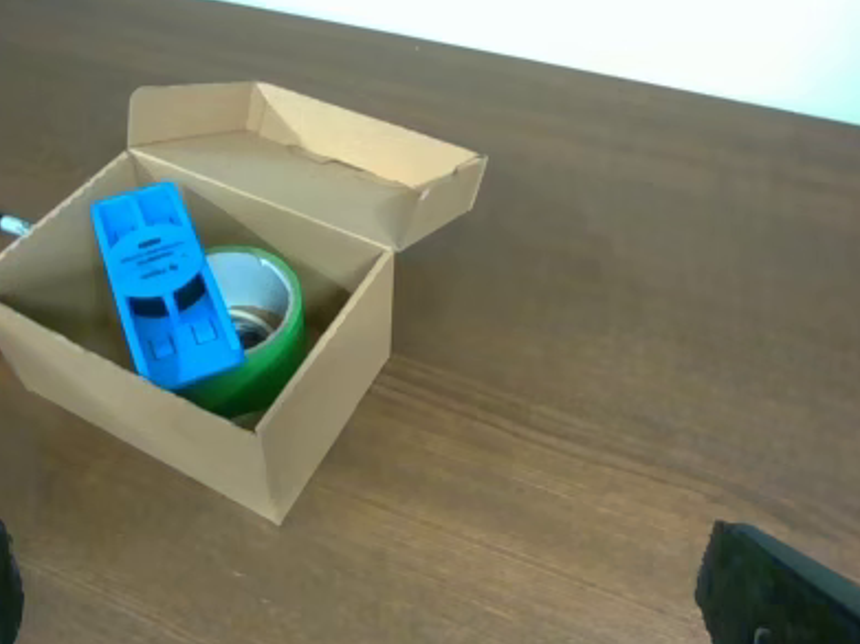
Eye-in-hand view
Between the blue case at x=183, y=341 and the image centre, which has the larger pixel x-coordinate, the object or the centre?
the centre
Which side border of the image, right or left, has more space between it and the green tape roll?
right
